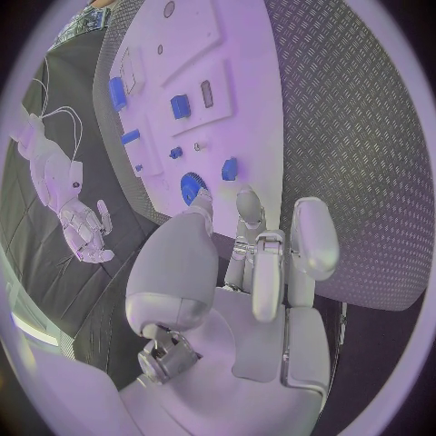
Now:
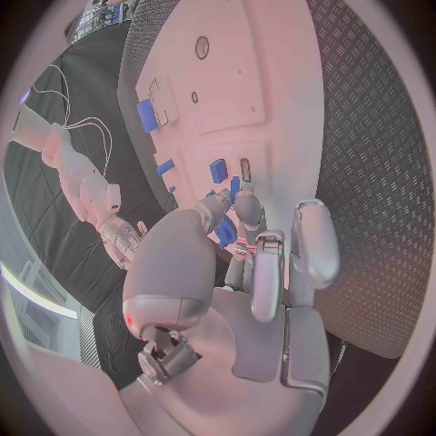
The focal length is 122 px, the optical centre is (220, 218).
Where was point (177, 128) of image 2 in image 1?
[144, 92]
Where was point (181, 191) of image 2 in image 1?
[147, 165]
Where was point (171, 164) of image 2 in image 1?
[136, 134]
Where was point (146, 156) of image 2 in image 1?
[116, 149]
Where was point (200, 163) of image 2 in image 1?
[164, 118]
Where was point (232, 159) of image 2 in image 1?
[193, 89]
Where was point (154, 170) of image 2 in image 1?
[124, 161]
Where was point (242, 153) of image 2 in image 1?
[202, 77]
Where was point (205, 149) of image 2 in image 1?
[168, 97]
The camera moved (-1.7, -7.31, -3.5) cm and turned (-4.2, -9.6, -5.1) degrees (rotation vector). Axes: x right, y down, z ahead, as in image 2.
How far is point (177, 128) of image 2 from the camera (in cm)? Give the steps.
In image 1: (144, 92)
Lens distortion: too large to triangulate
Depth ≈ 19.2 cm
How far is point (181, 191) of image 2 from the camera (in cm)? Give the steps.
In image 1: (147, 165)
Lens distortion: too large to triangulate
Depth ≈ 29.1 cm
